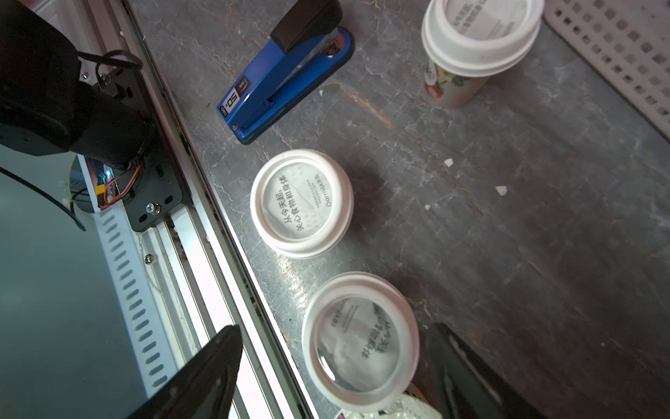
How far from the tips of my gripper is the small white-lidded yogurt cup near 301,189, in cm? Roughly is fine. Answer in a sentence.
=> The small white-lidded yogurt cup near 301,189 is located 10 centimeters from the end effector's fingertips.
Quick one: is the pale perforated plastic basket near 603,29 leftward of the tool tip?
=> No
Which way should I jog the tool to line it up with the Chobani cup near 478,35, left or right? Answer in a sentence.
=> To center on the Chobani cup near 478,35, the arm must translate right.
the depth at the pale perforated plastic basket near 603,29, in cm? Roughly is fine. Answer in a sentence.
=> The camera's distance to the pale perforated plastic basket near 603,29 comes out to 20 centimeters.
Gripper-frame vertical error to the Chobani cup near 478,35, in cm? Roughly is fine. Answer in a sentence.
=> For the arm to point straight at the Chobani cup near 478,35, its up/down shift in the gripper frame is 11 centimeters up.
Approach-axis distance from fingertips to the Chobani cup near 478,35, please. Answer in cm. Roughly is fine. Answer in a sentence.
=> Depth-wise, along the approach, the Chobani cup near 478,35 lies in front of the fingers by 13 centimeters.
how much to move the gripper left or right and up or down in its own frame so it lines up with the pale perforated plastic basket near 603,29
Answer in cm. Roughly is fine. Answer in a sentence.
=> To line the gripper up with the pale perforated plastic basket near 603,29 in its own frame, it should move 24 centimeters to the right and 12 centimeters up.
